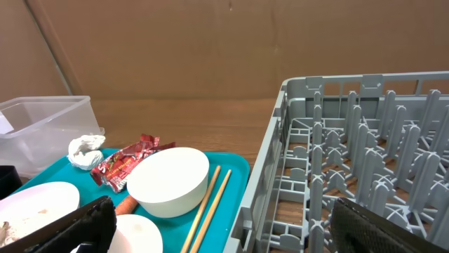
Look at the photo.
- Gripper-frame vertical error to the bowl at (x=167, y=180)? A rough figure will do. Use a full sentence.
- The gripper's vertical error to the bowl at (x=167, y=180), expressed in its own frame, is 14 centimetres down.
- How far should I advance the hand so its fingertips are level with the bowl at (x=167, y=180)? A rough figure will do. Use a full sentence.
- The forward offset of the bowl at (x=167, y=180) from the gripper's fingertips along the gripper's pointing direction is 20 centimetres.
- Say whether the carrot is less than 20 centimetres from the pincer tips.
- Nope
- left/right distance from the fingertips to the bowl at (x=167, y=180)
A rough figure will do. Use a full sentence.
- The sideways correction needed to align the end effector with the bowl at (x=167, y=180) is 8 centimetres left.
